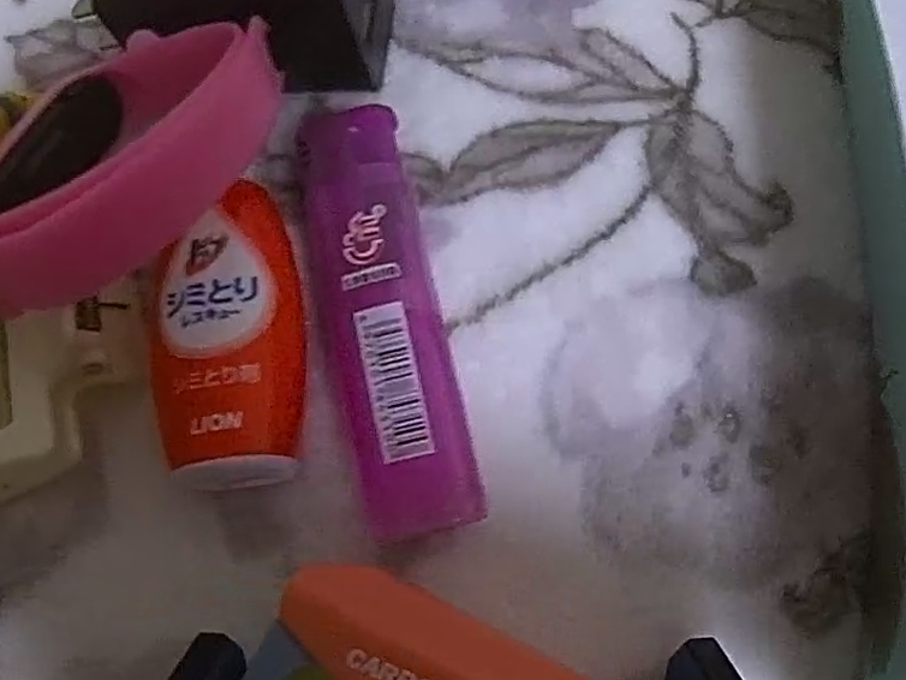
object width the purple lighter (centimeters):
2.0
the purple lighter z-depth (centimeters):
12.2
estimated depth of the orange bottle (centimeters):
11.6
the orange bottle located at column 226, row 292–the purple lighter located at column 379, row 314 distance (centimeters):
2.6
